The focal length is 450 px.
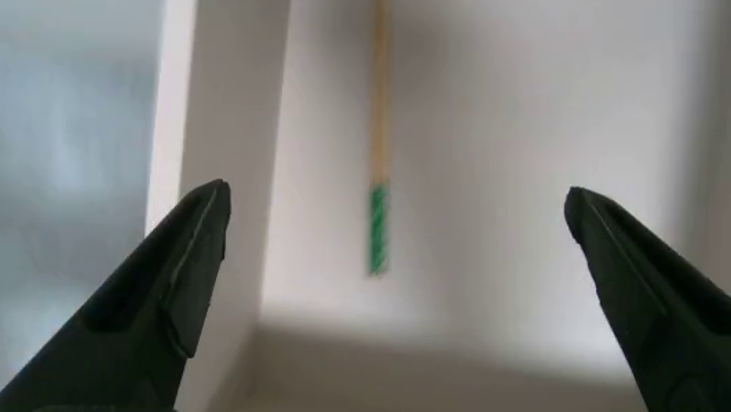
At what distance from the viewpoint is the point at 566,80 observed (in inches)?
14.16

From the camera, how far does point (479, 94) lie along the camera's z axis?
0.376 m

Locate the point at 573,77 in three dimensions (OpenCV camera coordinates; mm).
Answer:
(166, -103, 358)

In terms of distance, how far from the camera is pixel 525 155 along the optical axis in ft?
1.220

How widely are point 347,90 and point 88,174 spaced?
660 millimetres

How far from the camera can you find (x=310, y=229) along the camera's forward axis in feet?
1.326

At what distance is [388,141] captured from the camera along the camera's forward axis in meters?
0.394

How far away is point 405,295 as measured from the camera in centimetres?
39.7

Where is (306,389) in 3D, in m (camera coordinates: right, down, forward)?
(-0.054, 0.168, 0.411)

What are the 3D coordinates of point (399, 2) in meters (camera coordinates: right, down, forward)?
(0.029, -0.171, 0.378)

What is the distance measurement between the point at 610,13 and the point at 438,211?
0.204m

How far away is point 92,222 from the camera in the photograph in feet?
2.723

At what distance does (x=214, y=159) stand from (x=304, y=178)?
108 mm

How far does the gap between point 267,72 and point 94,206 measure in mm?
642

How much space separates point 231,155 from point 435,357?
0.795ft

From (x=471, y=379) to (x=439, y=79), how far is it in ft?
0.857

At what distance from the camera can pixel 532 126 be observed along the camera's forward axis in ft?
1.212

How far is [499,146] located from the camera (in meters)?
0.376
